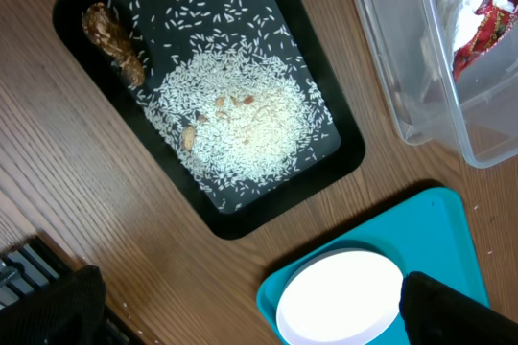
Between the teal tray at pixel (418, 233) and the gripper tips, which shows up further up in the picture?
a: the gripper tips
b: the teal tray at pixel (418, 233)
b
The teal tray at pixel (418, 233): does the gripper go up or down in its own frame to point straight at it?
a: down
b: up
a
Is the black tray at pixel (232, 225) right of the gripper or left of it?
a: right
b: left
b
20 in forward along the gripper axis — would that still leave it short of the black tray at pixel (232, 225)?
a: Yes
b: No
b
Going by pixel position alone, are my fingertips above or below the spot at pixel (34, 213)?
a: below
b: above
a
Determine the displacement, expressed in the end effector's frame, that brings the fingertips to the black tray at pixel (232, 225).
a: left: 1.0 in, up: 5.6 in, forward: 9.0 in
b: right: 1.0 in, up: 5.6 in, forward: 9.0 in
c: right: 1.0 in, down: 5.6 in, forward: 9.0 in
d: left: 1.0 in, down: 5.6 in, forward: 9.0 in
d
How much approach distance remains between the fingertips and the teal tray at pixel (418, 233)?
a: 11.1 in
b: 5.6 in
a
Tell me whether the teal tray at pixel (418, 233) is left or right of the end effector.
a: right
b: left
a
